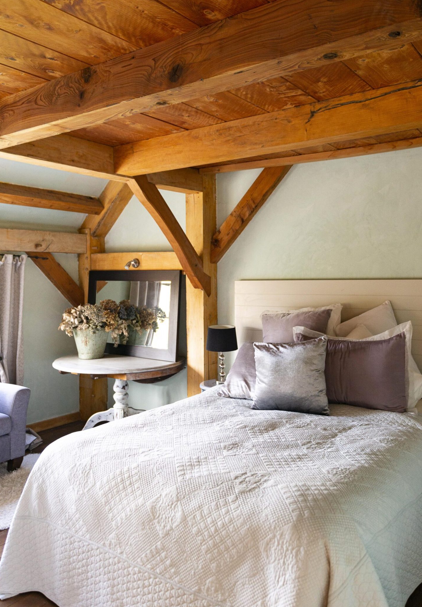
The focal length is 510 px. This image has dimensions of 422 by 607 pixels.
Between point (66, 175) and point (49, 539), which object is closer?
point (49, 539)

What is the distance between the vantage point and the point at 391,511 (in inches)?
75.5

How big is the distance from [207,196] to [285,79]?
187cm

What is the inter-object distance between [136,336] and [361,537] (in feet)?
10.3

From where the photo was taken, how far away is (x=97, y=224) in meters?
4.90

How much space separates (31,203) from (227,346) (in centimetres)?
208

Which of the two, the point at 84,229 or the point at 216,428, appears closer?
the point at 216,428

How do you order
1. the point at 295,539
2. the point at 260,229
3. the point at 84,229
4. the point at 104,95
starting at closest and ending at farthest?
the point at 295,539 < the point at 104,95 < the point at 260,229 < the point at 84,229

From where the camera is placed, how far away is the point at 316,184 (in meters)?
3.66

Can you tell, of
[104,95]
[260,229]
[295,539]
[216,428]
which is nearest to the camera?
[295,539]

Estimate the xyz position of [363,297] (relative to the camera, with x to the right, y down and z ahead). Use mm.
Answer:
(1022, -44, 3433)

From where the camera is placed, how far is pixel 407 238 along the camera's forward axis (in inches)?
130

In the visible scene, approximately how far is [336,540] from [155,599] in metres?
0.73

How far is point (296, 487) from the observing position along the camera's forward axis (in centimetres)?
187

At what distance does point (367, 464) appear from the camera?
2.08m

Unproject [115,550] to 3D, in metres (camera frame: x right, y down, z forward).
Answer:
(-0.37, 0.95, 2.04)

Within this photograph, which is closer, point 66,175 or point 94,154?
point 94,154

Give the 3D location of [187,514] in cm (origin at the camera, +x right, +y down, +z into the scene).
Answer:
(-8, 75, 188)

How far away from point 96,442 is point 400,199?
2380 mm

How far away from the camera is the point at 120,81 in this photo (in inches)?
76.8

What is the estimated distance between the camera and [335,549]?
1.63 m

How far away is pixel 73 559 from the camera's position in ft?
7.19

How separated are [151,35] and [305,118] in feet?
3.59
